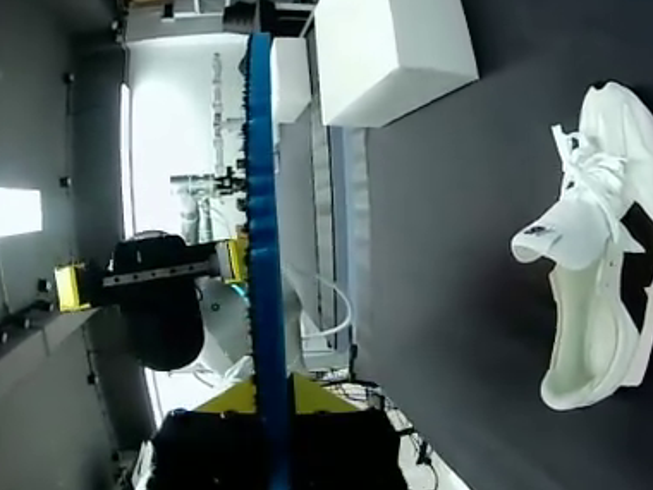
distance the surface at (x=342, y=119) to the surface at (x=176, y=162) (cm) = 418.0
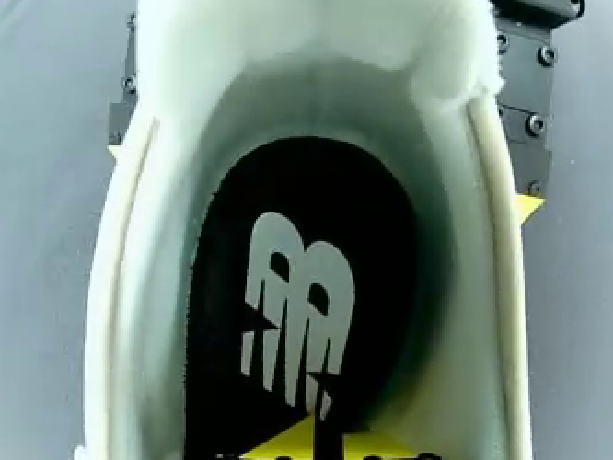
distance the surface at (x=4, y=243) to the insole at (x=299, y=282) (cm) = 15.1
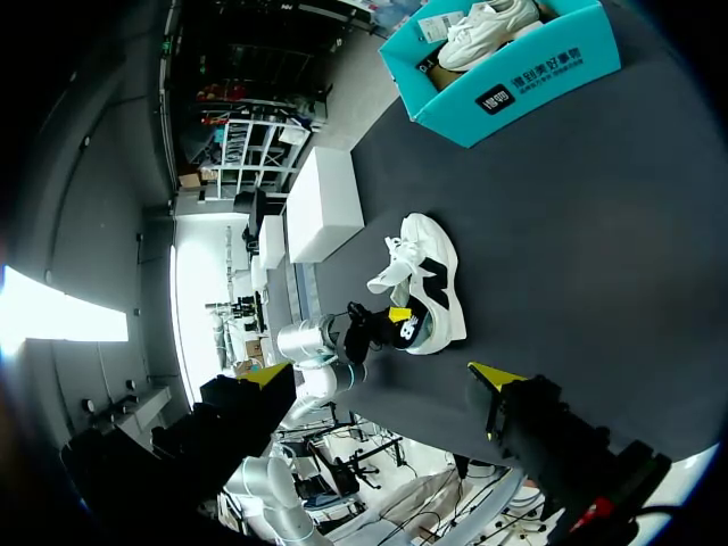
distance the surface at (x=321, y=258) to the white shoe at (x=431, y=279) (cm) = 62.3
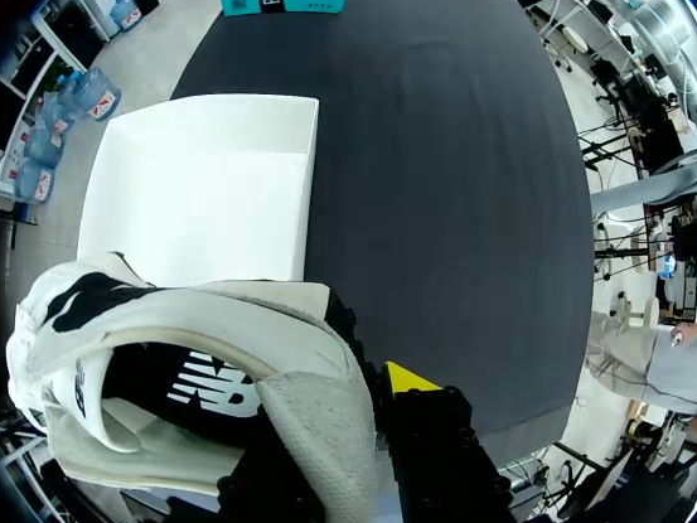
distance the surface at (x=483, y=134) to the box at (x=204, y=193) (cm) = 48.2
